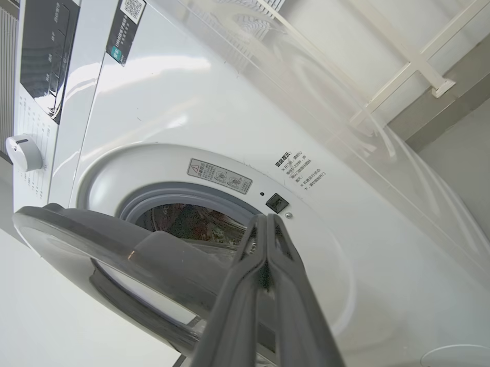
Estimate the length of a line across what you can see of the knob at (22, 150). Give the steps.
Physical size: about 5.3 cm
Opposite edges: (17, 135), (30, 170)
Size in the image = sqrt((30 - 17)^2 + (170 - 135)^2) = 37 px
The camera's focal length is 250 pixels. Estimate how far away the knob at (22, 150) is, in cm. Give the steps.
Depth = focal length * physical size / size in the image = 250 * 5.3 / 37 = 35.8 cm
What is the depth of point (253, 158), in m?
0.266
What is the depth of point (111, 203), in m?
0.386
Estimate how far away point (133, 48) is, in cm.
24.0
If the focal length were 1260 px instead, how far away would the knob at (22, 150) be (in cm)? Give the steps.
Depth = focal length * physical size / size in the image = 1260 * 5.3 / 37 = 180.5 cm
